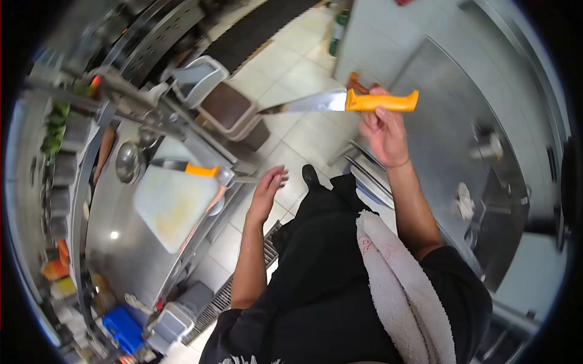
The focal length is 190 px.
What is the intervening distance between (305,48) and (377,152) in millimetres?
1515

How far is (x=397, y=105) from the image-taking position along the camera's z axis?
26.4 cm

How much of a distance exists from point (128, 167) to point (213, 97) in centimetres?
58.4

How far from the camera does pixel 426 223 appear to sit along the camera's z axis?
12.71 inches

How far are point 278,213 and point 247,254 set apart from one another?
1026mm

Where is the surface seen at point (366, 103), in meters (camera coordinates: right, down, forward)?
(0.131, -0.140, 0.282)

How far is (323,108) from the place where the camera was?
325 mm

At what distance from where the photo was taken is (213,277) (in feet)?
5.056

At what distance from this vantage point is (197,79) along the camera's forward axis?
2.950 feet

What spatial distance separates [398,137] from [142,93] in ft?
3.083

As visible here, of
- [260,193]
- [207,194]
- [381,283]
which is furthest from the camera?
[207,194]

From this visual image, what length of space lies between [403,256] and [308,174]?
4.089ft

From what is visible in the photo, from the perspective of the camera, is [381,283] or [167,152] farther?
[167,152]

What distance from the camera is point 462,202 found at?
0.595m

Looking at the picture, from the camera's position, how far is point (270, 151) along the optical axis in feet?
4.889

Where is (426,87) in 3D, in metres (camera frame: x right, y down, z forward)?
(0.766, -0.548, 0.738)

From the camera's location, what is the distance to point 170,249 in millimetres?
628

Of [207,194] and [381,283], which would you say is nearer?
[381,283]

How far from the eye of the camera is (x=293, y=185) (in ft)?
4.808

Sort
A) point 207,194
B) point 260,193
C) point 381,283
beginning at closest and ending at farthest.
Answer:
point 381,283 → point 260,193 → point 207,194

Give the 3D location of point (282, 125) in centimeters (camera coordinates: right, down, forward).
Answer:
(-6.5, -46.7, 144.2)

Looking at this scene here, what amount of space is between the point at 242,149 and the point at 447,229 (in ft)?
4.995
